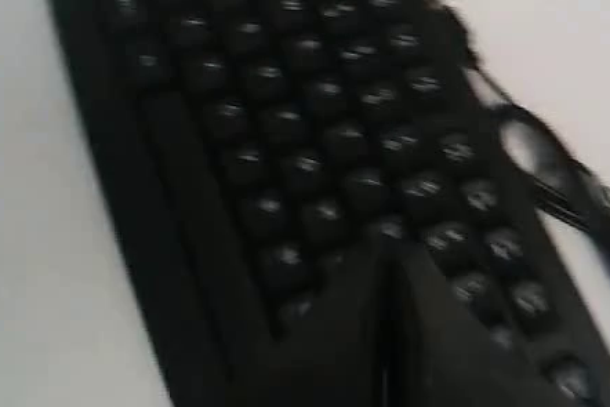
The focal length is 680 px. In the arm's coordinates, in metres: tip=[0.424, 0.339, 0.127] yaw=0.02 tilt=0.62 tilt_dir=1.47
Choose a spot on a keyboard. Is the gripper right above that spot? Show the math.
Keyboard: pixel (283, 113)
Spot straight below the gripper: (341, 322)
Offset right in the image ≈ -0.025 m
Offset up in the image ≈ 0.075 m
Image right, in the arm's axes = (cos(yaw), sin(yaw)) = (cos(0.02), sin(0.02)) = (1.000, 0.020)
Image up, in the arm's axes = (-sin(yaw), cos(yaw)) = (-0.020, 1.000)
Move = offset right × image right + offset up × image up = -0.025 × (1.000, 0.020) + 0.075 × (-0.020, 1.000) = (-0.027, 0.074) m
Target = tip + move = (0.424, 0.339) + (-0.027, 0.074) = (0.397, 0.413) m
Distance to move = √((-0.027)² + 0.074²) = 0.079 m
Lined up (within 0.02 m)? 0.079 ≥ 0.02, so no
